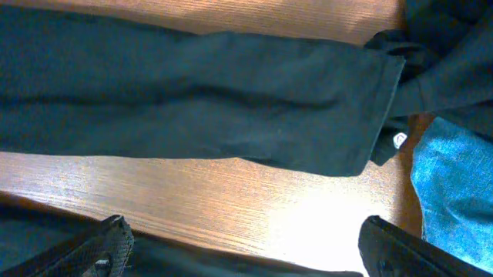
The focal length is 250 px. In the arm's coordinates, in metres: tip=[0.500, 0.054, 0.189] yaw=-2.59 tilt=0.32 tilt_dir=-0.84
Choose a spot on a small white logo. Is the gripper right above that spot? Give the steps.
Small white logo: pixel (401, 137)
Spot straight below the gripper: (254, 150)
Offset right in the image ≈ 0.155 m
Offset up in the image ≈ 0.017 m
Image right, in the arm's axes = (cos(yaw), sin(yaw)) = (cos(-2.59), sin(-2.59)) = (-0.852, -0.524)
Image up, in the arm's axes = (-sin(yaw), cos(yaw)) = (0.524, -0.852)
Move = offset right × image right + offset up × image up = 0.155 × (-0.852, -0.524) + 0.017 × (0.524, -0.852) = (-0.123, -0.096) m
Target = tip + move = (0.500, 0.054) + (-0.123, -0.096) = (0.377, -0.042) m
Length of the move = √((-0.123)² + (-0.096)²) = 0.156 m
Lined up (within 0.02 m)? 0.156 ≥ 0.02, so no
